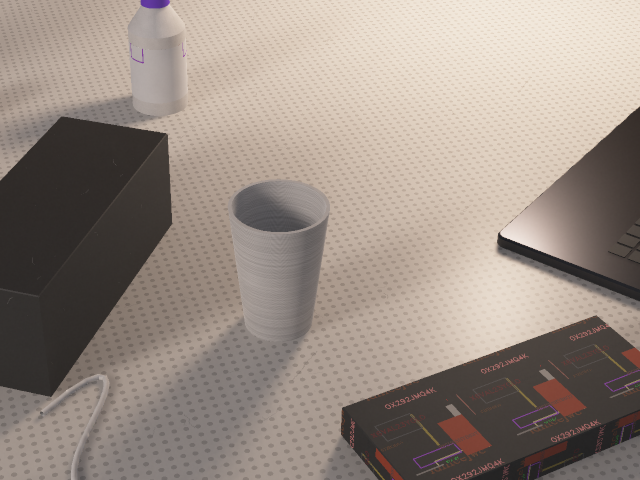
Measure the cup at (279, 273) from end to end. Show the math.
Real size ≈ 13.2 cm
Edge pixels: (279, 179), (279, 341)
Apparent size = 341 - 179 = 162 px
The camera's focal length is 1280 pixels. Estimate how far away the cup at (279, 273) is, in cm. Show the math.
Distance = focal length * real size / apparent size = 1280 * 13.2 / 162 = 104.3 cm
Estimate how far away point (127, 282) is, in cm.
110.1
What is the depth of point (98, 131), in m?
1.134
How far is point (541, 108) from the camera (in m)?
1.393
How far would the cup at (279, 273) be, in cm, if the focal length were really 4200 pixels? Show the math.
Distance = focal length * real size / apparent size = 4200 * 13.2 / 162 = 342.2 cm
